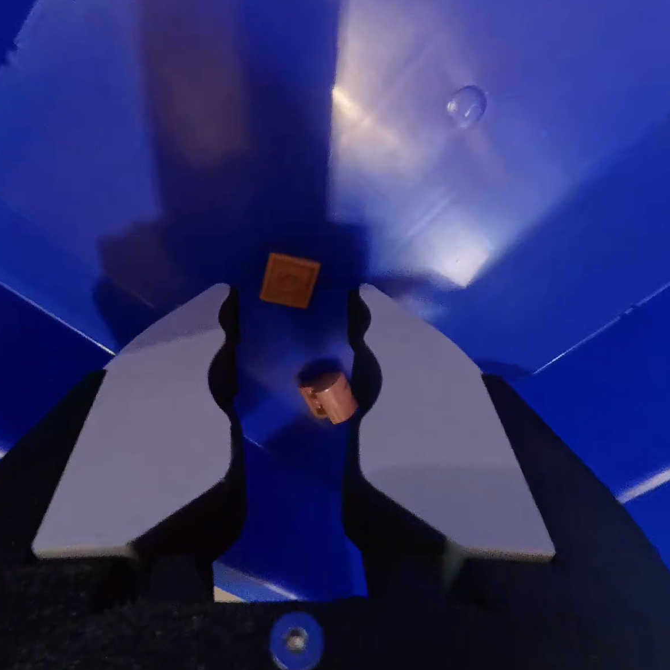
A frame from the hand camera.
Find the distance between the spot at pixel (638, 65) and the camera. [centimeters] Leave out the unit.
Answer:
12.1
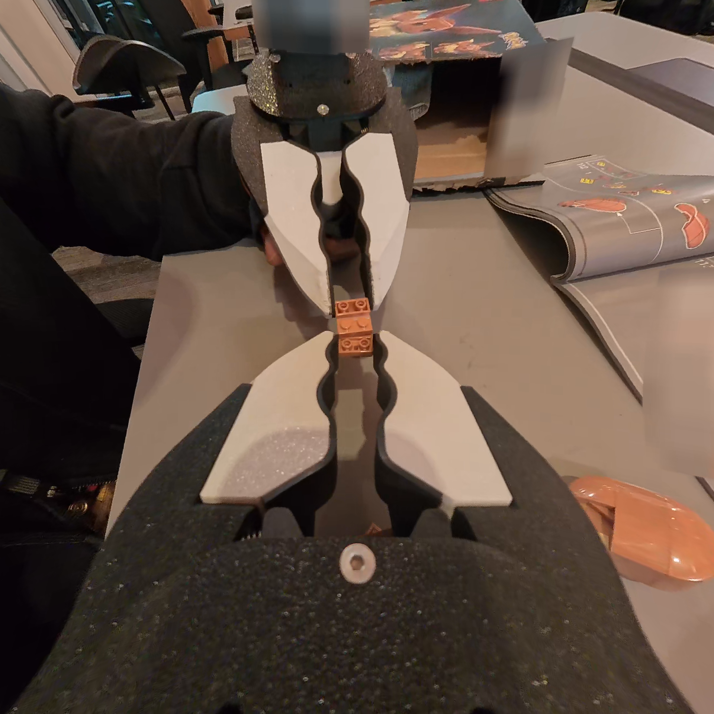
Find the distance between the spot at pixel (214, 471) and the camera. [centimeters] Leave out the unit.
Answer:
6.8
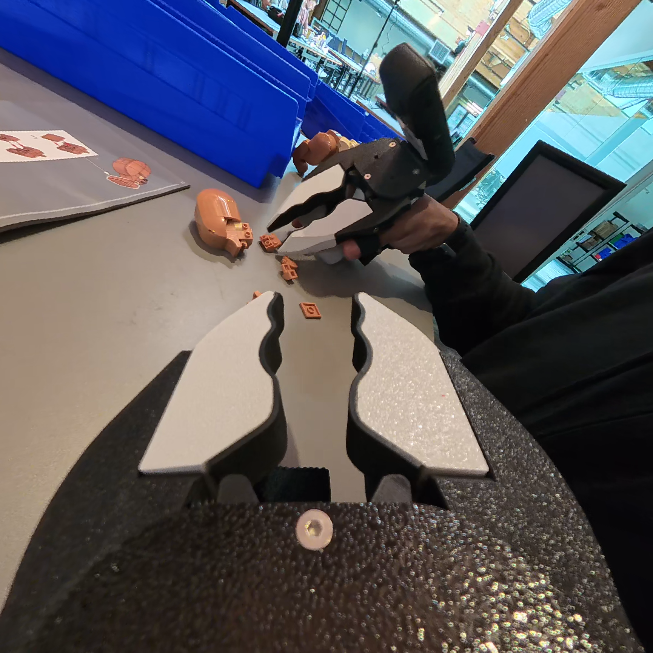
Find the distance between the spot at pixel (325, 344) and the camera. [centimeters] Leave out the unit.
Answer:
24.7
